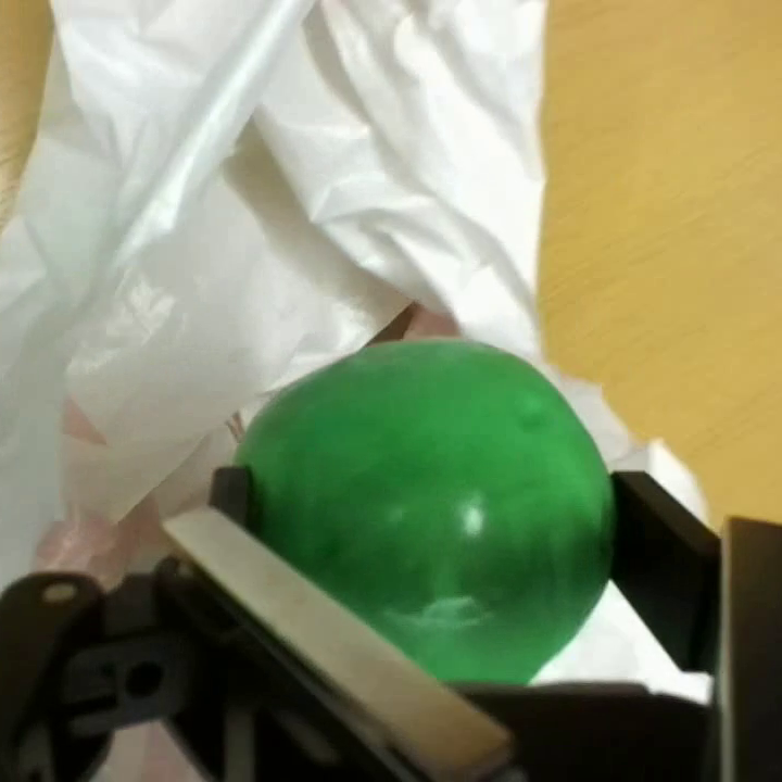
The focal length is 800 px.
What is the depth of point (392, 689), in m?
0.083
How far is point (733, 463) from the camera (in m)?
0.449
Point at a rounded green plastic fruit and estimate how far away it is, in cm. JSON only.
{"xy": [432, 484], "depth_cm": 13.1}
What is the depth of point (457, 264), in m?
0.291
